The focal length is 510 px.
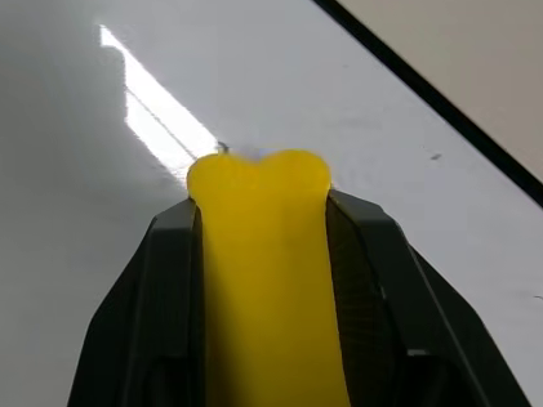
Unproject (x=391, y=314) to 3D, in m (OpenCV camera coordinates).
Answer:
(0.015, 0.014, 0.068)

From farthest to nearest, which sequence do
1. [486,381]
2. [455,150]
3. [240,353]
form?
[455,150] → [240,353] → [486,381]

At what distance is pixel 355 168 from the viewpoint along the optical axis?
12.0 cm

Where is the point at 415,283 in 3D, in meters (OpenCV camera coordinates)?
(0.019, 0.011, 0.072)

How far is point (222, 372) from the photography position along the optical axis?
0.291 feet

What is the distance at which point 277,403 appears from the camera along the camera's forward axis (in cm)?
8.6

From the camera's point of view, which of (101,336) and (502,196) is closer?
(101,336)

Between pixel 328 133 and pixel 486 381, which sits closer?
pixel 486 381

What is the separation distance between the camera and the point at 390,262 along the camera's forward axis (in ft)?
0.245

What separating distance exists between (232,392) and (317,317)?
19 mm

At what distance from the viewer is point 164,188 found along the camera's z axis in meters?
0.115

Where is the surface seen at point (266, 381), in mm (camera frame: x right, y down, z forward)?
(-1, 30, 87)

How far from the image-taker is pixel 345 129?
4.78 inches

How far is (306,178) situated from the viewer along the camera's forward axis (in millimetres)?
101

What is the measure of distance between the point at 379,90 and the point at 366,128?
0.033ft

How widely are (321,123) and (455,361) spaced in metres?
0.069

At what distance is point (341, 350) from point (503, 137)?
68mm

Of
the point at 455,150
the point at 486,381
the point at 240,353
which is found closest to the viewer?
the point at 486,381

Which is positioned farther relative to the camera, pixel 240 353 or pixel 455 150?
pixel 455 150

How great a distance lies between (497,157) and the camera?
12.3 cm

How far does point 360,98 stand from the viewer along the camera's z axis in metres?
0.123

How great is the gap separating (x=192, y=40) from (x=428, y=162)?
6.3cm
